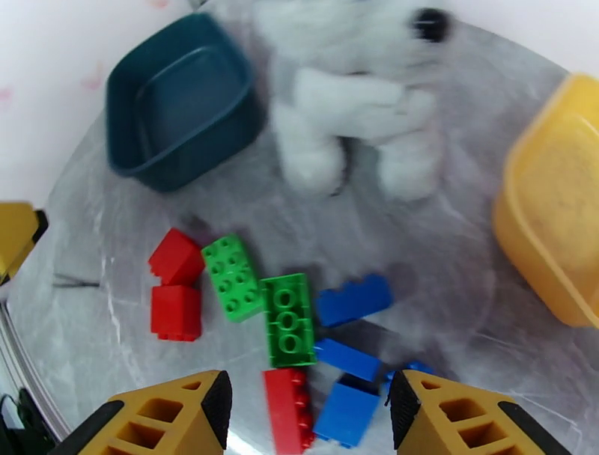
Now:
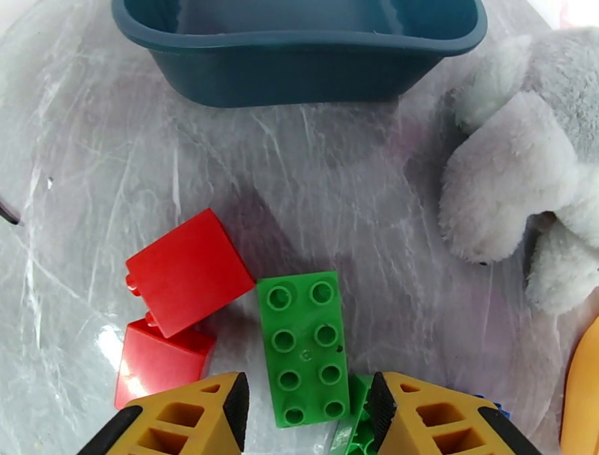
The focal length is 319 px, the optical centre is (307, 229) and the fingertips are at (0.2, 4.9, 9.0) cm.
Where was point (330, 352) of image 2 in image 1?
[237, 266]
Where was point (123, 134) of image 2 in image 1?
[141, 222]
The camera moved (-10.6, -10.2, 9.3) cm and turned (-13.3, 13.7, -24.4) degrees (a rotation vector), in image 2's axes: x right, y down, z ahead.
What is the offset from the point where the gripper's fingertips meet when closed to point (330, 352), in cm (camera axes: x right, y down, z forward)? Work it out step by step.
In image 1: (237, 266)
Lens distortion: small
Without the rotation = (237, 266) rotated by (13.3, -13.7, 24.4) degrees = (158, 141)
Shift in y = 141 - 352 = -211 px
Pixels from centre = 141 - 229 = -88 px
Depth = (focal length * move down - pixels from centre * move ahead) / shift = (319 * (-10.2) - (-88) * 9.3) / (-211) = (-3253.8 - (-818.4)) / (-211) = -2435.4 / (-211) = 11.5 cm
Right of the camera: about 0.9 cm
Down from the camera: about 4.7 cm
Offset = (right, down, depth) - fingertips = (0.9, 4.7, 11.5) - (0.2, 4.9, 9.0) = (0.7, -0.2, 2.5) cm
Would closing now pinch that exact spot? no
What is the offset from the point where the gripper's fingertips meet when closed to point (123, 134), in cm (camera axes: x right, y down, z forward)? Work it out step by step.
In image 1: (141, 222)
Lens distortion: small
Without the rotation = (141, 222) rotated by (13.3, -13.7, 24.4) degrees = (55, 34)
Shift in y = 34 - 134 = -100 px
Pixels from centre = 34 - 229 = -195 px
Depth = (focal length * move down - pixels from centre * move ahead) / shift = (319 * (-10.2) - (-195) * 9.3) / (-100) = (-3253.8 - (-1813.5)) / (-100) = -1440.3 / (-100) = 14.4 cm
Right of the camera: about -10.0 cm
Down from the camera: about -5.2 cm
Offset = (right, down, depth) - fingertips = (-10.0, -5.2, 14.4) - (0.2, 4.9, 9.0) = (-10.2, -10.1, 5.4) cm
Would closing now pinch that exact spot? no
